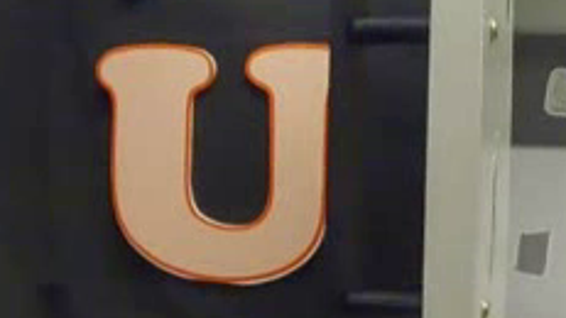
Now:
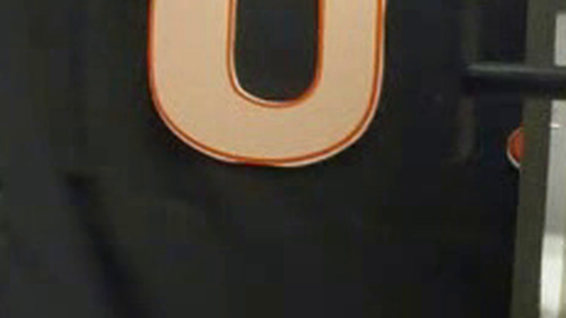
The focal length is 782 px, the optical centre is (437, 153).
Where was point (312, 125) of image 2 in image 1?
[265, 247]
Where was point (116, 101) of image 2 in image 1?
[82, 217]
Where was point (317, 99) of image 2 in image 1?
[269, 222]
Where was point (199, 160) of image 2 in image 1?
[161, 276]
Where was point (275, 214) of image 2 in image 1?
out of view
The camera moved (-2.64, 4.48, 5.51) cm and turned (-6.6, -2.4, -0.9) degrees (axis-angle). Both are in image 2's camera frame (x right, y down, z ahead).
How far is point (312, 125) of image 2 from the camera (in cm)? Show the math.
Match in image 1: (265, 247)
Lens distortion: too large to triangulate
Estimated depth ≈ 80.3 cm
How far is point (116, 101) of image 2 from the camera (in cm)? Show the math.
Match in image 1: (82, 217)
Lens distortion: too large to triangulate
Estimated depth ≈ 83.4 cm
